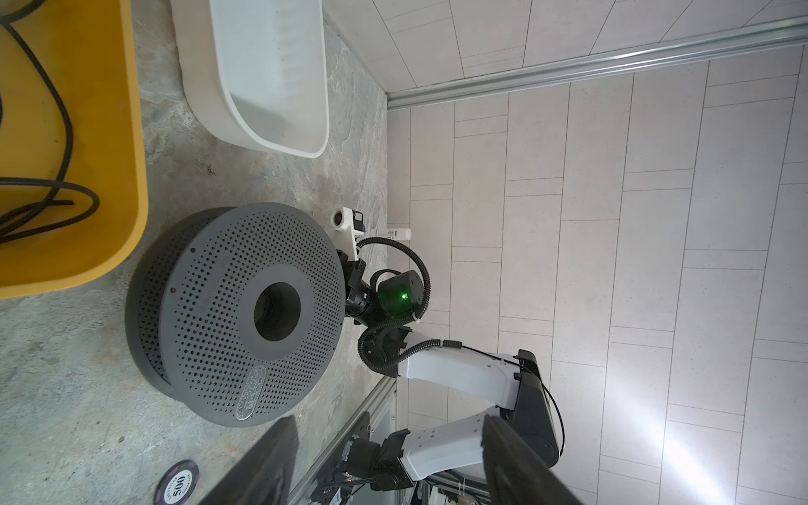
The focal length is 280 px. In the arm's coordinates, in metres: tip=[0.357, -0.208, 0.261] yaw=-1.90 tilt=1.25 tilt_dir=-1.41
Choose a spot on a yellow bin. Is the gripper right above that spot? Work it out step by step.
Yellow bin: at (77, 35)
Going straight down, the gripper lands at: (19, 357)
Offset right in the image ≈ 0.014 m
Offset up in the image ≈ 0.192 m
Image right, in the arm's axes = (cos(yaw), sin(yaw)) = (cos(-1.90), sin(-1.90)) = (-0.323, -0.946)
Image up, in the arm's axes = (-sin(yaw), cos(yaw)) = (0.946, -0.323)
Move = offset right * image right + offset up * image up = 0.014 * (-0.323, -0.946) + 0.192 * (0.946, -0.323) = (0.177, -0.075) m
New position = tip + move = (0.357, -0.208) + (0.177, -0.075) = (0.534, -0.283) m
Distance to move = sqrt(0.177^2 + (-0.075)^2) = 0.192 m
Lined up (within 0.02 m)? 0.192 >= 0.02, so no
